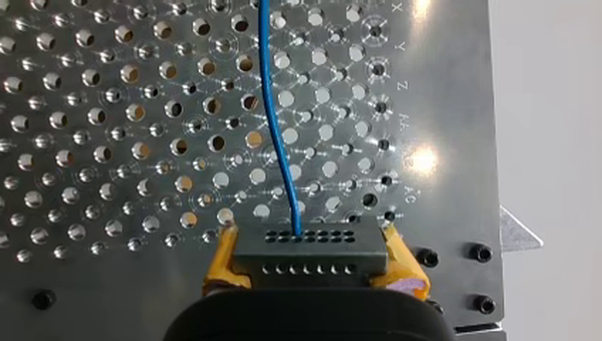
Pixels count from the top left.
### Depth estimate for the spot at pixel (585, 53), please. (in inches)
9.8 inches.

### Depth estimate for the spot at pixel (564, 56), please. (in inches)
9.8 inches.

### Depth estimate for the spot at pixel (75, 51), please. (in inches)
8.7 inches.

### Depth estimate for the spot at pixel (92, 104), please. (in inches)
8.9 inches.

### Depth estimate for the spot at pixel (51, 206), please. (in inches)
9.0 inches.

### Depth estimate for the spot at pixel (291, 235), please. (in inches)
4.7 inches.

